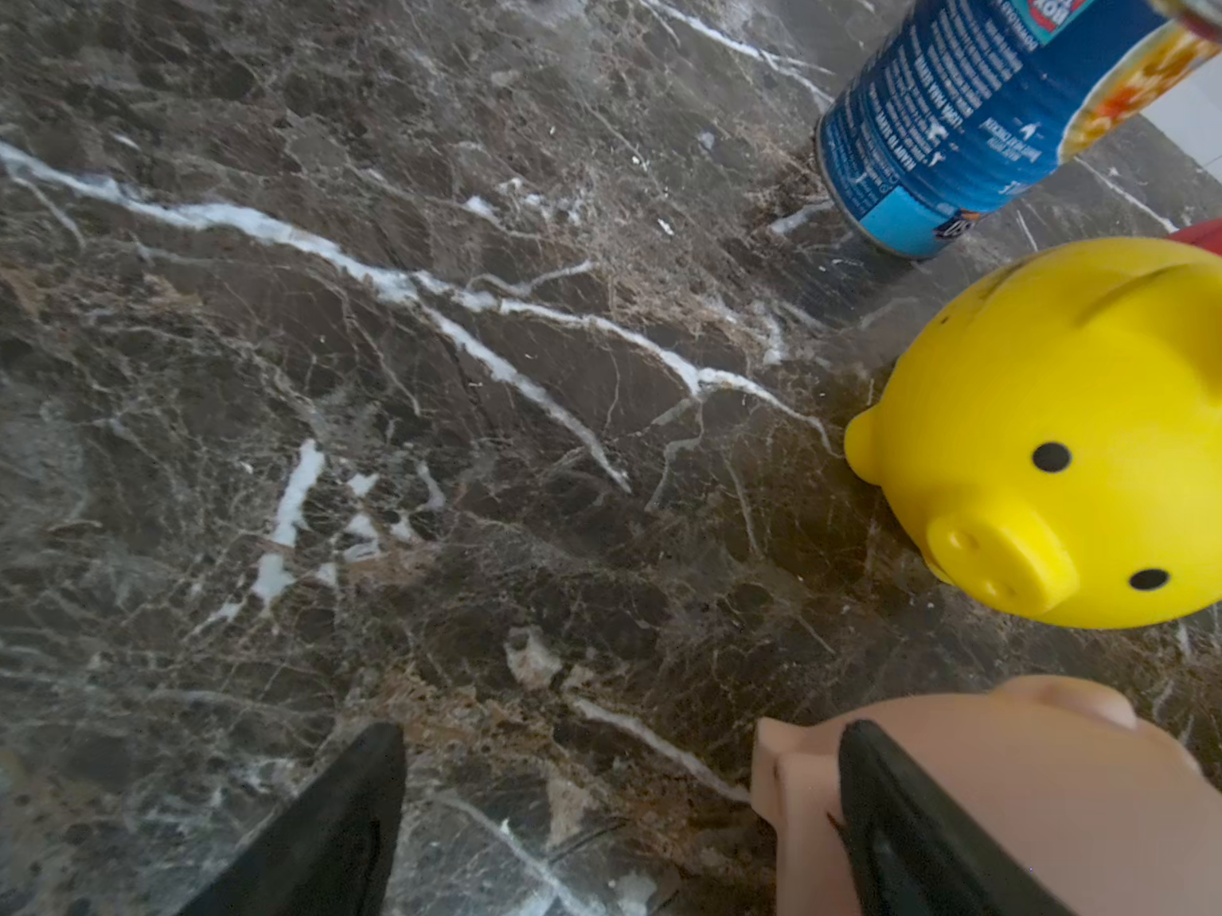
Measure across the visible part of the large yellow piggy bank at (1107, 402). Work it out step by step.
Physical span ≈ 9.7 cm
Edges: (1087, 241), (1135, 625)
Span in the image = √((1135 - 1087)² + (625 - 241)²) = 387 px
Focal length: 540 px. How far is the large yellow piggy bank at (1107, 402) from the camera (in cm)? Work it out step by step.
Distance = focal length · physical span / span in the image = 540 · 9.7 / 387 = 13.5 cm
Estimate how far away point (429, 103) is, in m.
0.182
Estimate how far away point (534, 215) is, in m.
0.185
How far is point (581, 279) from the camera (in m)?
0.185
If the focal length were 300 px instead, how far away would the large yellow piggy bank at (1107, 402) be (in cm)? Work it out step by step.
Distance = focal length · physical span / span in the image = 300 · 9.7 / 387 = 7.5 cm
